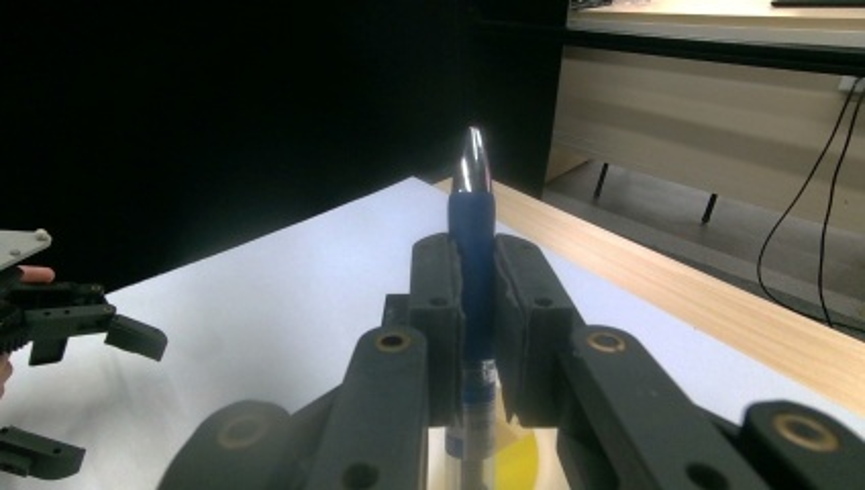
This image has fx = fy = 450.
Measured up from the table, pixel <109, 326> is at 7cm.
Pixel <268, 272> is 0cm above the table.
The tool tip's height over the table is 20cm.
